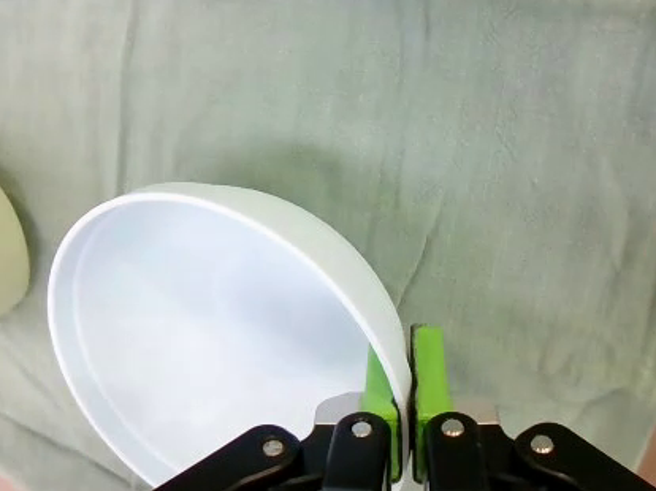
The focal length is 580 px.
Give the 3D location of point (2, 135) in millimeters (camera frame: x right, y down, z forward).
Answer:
(-145, -45, 224)

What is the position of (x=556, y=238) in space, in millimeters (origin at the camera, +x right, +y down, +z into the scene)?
(64, -2, 154)

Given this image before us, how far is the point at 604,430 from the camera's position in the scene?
0.540ft

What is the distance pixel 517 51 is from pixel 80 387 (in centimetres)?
16.2

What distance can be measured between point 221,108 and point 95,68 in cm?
5.7

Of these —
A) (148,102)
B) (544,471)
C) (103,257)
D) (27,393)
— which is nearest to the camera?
(544,471)

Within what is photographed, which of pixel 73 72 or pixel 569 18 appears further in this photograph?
pixel 73 72

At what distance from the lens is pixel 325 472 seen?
97mm

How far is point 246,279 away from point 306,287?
0.060 feet

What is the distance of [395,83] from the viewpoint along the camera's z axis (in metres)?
0.157

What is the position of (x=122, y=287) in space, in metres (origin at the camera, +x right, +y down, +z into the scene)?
(-0.061, 0.013, 0.163)

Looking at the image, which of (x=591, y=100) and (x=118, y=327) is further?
(x=118, y=327)

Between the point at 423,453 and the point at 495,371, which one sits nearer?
the point at 423,453

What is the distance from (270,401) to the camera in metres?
0.174

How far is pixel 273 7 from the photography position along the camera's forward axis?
162mm

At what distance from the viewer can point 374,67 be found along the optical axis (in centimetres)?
15.8

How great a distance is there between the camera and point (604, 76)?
0.133 meters

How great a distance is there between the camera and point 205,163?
0.621ft

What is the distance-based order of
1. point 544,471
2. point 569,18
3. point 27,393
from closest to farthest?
point 544,471, point 569,18, point 27,393

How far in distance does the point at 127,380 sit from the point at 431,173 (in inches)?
4.53

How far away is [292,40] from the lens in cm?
16.4

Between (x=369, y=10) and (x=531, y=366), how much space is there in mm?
117
